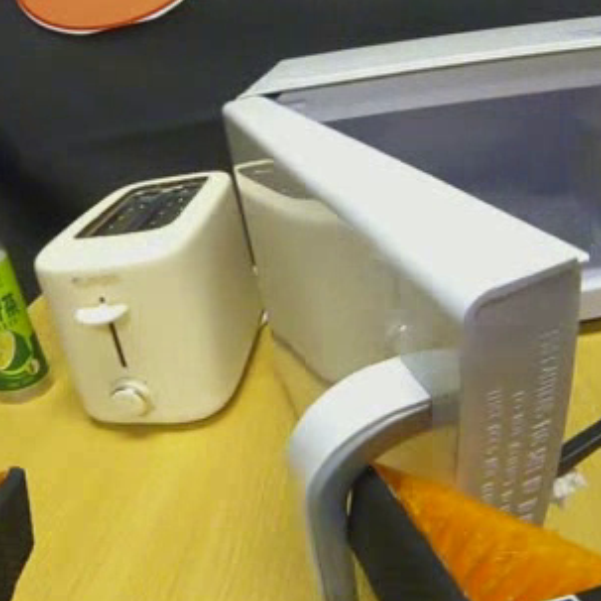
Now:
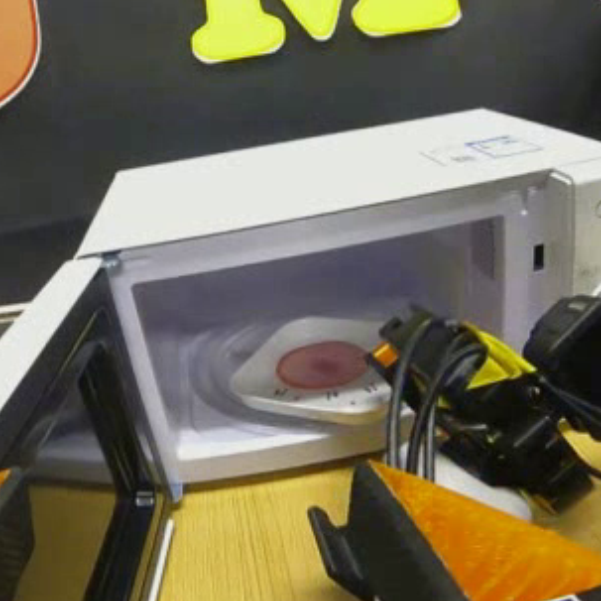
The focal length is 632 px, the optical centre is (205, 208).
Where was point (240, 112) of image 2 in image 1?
[398, 17]
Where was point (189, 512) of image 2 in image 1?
[326, 376]
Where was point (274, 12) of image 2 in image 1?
out of view
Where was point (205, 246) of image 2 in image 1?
[349, 93]
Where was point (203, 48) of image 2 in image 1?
out of view
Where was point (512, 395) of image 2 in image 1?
moved
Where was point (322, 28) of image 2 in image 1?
out of view
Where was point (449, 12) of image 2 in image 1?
out of view
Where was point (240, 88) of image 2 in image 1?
out of view
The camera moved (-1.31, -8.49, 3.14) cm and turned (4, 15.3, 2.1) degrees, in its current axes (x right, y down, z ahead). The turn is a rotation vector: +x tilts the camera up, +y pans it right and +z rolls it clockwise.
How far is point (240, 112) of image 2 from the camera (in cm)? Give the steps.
Match in image 1: (398, 17)
Lens distortion: too large to triangulate
Depth ≈ 72.2 cm
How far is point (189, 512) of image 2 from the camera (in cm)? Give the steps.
Match in image 1: (326, 376)
Lens distortion: too large to triangulate
Depth ≈ 43.1 cm
